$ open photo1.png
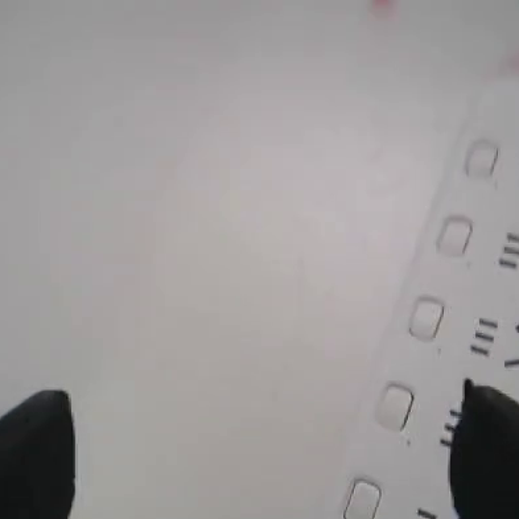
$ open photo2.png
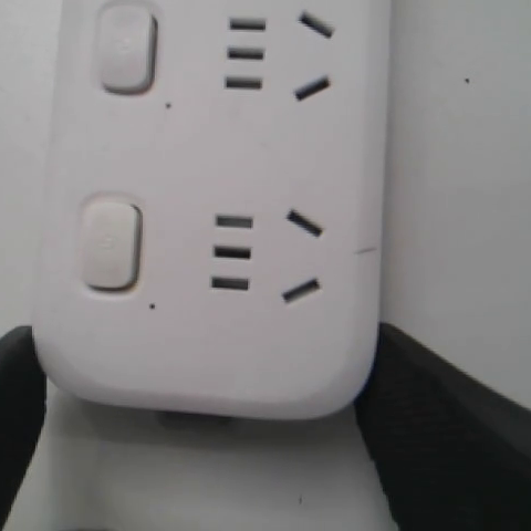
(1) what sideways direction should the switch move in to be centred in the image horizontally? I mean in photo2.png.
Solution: right
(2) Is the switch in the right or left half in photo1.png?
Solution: right
